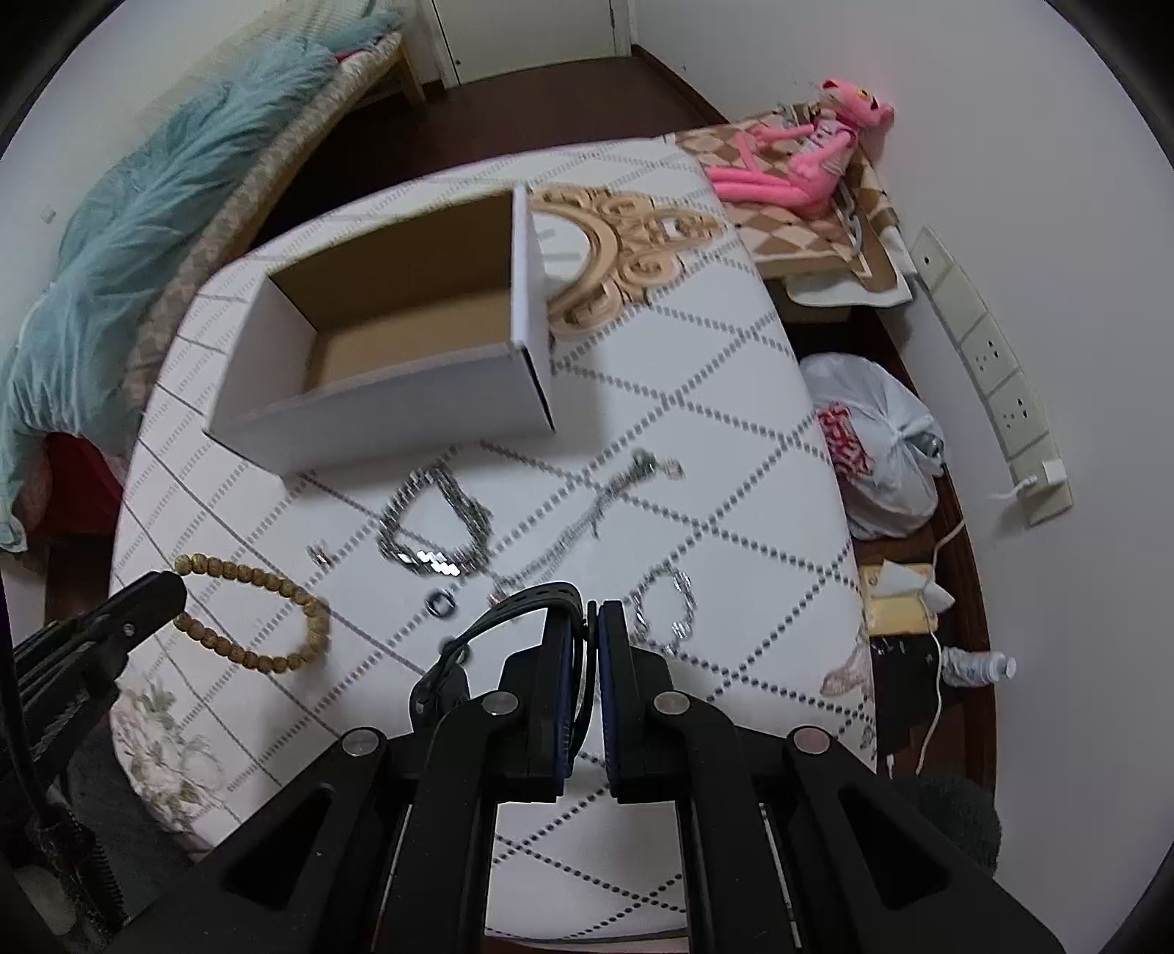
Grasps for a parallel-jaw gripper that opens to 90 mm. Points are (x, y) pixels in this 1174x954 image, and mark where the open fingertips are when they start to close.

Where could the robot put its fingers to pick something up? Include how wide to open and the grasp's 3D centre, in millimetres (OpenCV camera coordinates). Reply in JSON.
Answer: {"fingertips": [[481, 307], [587, 310]], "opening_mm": 53, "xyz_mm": [-24, -91, 200]}

